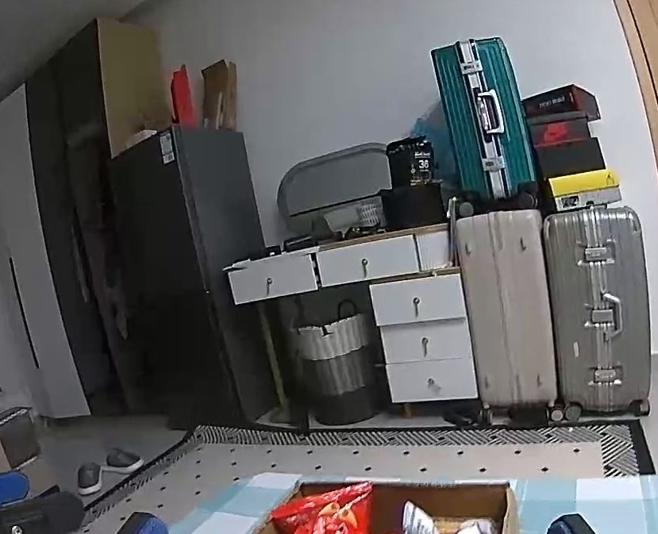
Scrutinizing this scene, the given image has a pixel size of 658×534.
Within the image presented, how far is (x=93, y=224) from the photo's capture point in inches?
98.87

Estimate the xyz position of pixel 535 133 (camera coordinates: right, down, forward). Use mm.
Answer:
(741, -531, 1660)

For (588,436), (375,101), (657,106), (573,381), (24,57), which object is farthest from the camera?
(24,57)

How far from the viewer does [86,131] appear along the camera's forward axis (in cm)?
244.1

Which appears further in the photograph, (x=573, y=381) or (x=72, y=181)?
(x=72, y=181)

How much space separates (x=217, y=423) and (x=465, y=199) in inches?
59.52

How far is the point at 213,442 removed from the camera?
206.2cm

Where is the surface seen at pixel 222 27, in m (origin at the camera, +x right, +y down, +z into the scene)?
(-0.606, -1.410, 2.520)

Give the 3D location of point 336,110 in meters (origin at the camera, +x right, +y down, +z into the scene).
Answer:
(0.030, -0.770, 2.296)

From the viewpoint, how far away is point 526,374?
1606 millimetres

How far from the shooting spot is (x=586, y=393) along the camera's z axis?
4.887 ft

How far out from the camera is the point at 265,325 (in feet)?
7.12

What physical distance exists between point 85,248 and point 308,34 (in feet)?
5.44

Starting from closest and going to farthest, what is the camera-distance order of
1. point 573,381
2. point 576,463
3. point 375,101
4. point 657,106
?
1. point 576,463
2. point 573,381
3. point 657,106
4. point 375,101

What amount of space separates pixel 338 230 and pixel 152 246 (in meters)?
0.88

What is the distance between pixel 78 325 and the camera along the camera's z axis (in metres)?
2.68

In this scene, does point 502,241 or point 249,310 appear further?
point 249,310

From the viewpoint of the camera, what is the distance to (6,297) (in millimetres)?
2946

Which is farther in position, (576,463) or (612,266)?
(612,266)

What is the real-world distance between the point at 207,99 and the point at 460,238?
1.65m

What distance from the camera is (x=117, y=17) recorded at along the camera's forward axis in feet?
8.53

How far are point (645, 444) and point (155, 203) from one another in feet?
7.21

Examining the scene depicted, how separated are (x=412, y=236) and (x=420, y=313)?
284 mm
